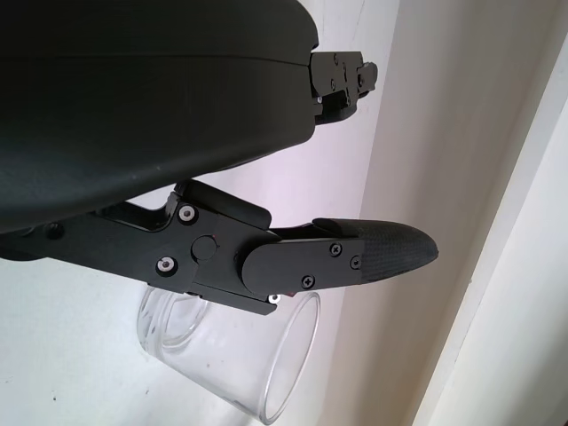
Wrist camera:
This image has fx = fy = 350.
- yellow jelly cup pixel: not in frame
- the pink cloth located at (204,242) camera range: not found
